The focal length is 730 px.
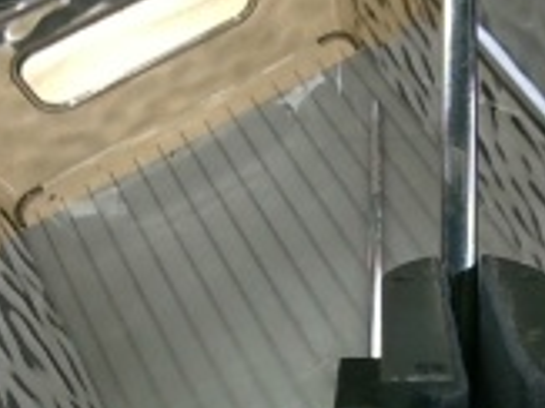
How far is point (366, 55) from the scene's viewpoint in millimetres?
293

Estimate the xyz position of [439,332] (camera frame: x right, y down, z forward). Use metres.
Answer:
(0.020, 0.015, 0.084)

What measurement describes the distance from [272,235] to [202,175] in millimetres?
38

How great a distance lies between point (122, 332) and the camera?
0.261 metres

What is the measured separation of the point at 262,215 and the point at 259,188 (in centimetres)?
1.1

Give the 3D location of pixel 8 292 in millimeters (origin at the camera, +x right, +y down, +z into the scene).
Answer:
(-78, 28, 235)

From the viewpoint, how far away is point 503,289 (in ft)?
0.290

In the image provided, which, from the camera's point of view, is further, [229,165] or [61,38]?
[229,165]

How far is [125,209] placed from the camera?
285 millimetres

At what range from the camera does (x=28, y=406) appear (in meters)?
0.194

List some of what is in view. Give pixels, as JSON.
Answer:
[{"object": "metal chopstick", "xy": [456, 68]}]

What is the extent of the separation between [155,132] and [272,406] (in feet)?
0.394

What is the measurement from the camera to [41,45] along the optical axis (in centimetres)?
24.9

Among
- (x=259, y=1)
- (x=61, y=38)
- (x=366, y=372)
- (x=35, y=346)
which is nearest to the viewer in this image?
(x=366, y=372)

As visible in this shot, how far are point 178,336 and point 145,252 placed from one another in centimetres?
3.6

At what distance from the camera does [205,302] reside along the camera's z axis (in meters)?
0.260

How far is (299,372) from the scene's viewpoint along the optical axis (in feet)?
0.791
